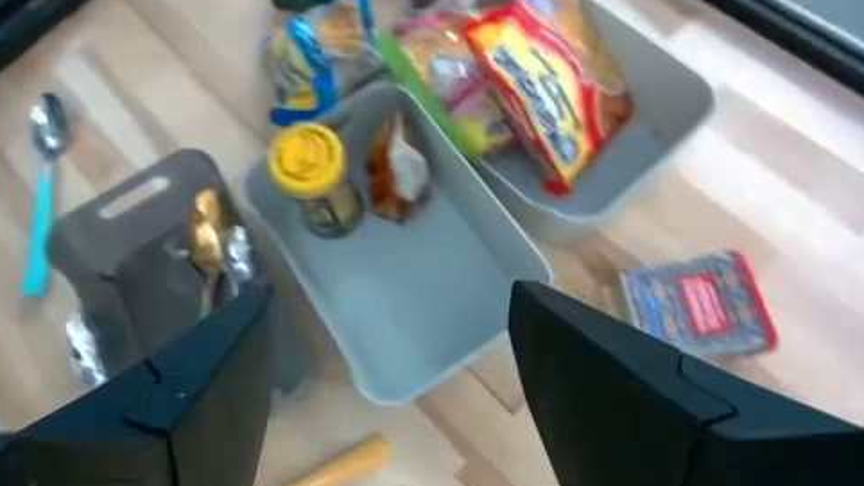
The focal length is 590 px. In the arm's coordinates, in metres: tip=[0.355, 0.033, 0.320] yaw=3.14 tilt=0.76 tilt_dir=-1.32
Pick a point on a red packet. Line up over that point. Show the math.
Red packet: pixel (698, 307)
Spot straight below the gripper: (472, 405)
Error right in the image ≈ 0.145 m
Error up in the image ≈ 0.054 m
Image right, in the arm's axes = (cos(yaw), sin(yaw)) = (cos(3.14), sin(3.14)) = (-1.000, 0.002)
Image up, in the arm's axes = (-sin(yaw), cos(yaw)) = (-0.002, -1.000)
Move = error right · image right + error up · image up = 0.145 · (-1.000, 0.002) + 0.054 · (-0.002, -1.000) = (-0.145, -0.054) m
New position = tip + move = (0.355, 0.033) + (-0.145, -0.054) = (0.210, -0.021) m
Length of the move = √((-0.145)² + (-0.054)²) = 0.155 m
Lined up before moving (within 0.02 m)? 0.155 ≥ 0.02, so no
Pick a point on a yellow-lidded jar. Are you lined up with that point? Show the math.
Yellow-lidded jar: pixel (314, 174)
Spot straight below the gripper: (472, 405)
Error right in the image ≈ -0.083 m
Error up in the image ≈ 0.133 m
Image right, in the arm's axes = (cos(yaw), sin(yaw)) = (cos(3.14), sin(3.14)) = (-1.000, 0.002)
Image up, in the arm's axes = (-sin(yaw), cos(yaw)) = (-0.002, -1.000)
Move = error right · image right + error up · image up = -0.083 · (-1.000, 0.002) + 0.133 · (-0.002, -1.000) = (0.083, -0.133) m
New position = tip + move = (0.355, 0.033) + (0.083, -0.133) = (0.438, -0.100) m
Length of the move = √(0.083² + (-0.133)²) = 0.157 m
Lined up (within 0.02 m)? 0.157 ≥ 0.02, so no
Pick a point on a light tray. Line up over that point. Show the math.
Light tray: pixel (470, 284)
Spot straight below the gripper: (472, 405)
Error right in the image ≈ 0.005 m
Error up in the image ≈ 0.086 m
Image right, in the arm's axes = (cos(yaw), sin(yaw)) = (cos(3.14), sin(3.14)) = (-1.000, 0.002)
Image up, in the arm's axes = (-sin(yaw), cos(yaw)) = (-0.002, -1.000)
Move = error right · image right + error up · image up = 0.005 · (-1.000, 0.002) + 0.086 · (-0.002, -1.000) = (-0.005, -0.086) m
New position = tip + move = (0.355, 0.033) + (-0.005, -0.086) = (0.350, -0.053) m
Length of the move = √((-0.005)² + (-0.086)²) = 0.086 m
Lined up before moving (within 0.02 m)? 0.086 ≥ 0.02, so no
